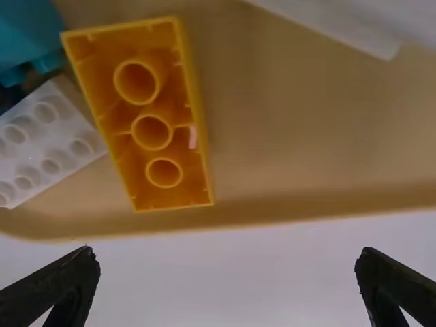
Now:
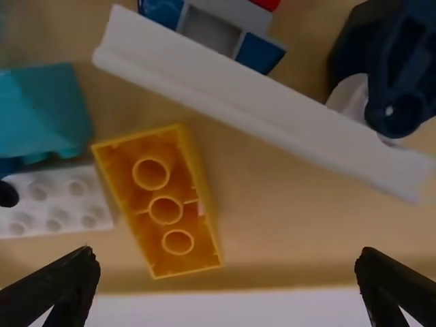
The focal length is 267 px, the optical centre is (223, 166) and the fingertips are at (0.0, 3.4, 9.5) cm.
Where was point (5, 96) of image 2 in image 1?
out of view
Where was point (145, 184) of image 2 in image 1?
[129, 96]
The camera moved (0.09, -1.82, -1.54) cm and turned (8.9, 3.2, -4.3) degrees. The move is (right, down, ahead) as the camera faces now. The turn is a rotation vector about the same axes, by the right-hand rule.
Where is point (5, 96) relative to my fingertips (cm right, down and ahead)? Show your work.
In image 1: out of view, so can't triangulate
Estimated depth: about 7.9 cm
Right of the camera = (x - centre x) * depth / focal length = (5 - 223) * 7.9 / 267 = -6.5 cm
Down from the camera = (y - centre y) * depth / focal length = (96 - 166) * 7.9 / 267 = -2.1 cm
Offset = (right, down, depth) - fingertips = (-6.5, -2.1, 7.9) - (0.0, 3.4, 9.5) = (-6.5, -5.5, -1.6) cm
Between the fingers? no
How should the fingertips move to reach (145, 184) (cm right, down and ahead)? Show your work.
In image 1: (129, 96)
Lens distortion: small
With the camera's turn undone = (129, 96) rotated by (-8.9, -3.2, 4.3) degrees = (119, 131)
Shift in y = 131 - 184 = -53 px
Pixels from centre = 131 - 166 = -35 px
Depth = (focal length * move down - pixels from centre * move ahead) / shift = (267 * (-1.82) - (-35) * (-1.54)) / (-53) = (-485.94 - 53.9) / (-53) = -539.84 / (-53) = 10.2 cm
Right of the camera = (x - centre x) * depth / focal length = (145 - 223) * 10.2 / 267 = -3.0 cm
Down from the camera = (y - centre y) * depth / focal length = (184 - 166) * 10.2 / 267 = 0.7 cm
Offset = (right, down, depth) - fingertips = (-3.0, 0.7, 10.2) - (0.0, 3.4, 9.5) = (-3.0, -2.7, 0.7) cm
Between the fingers? no
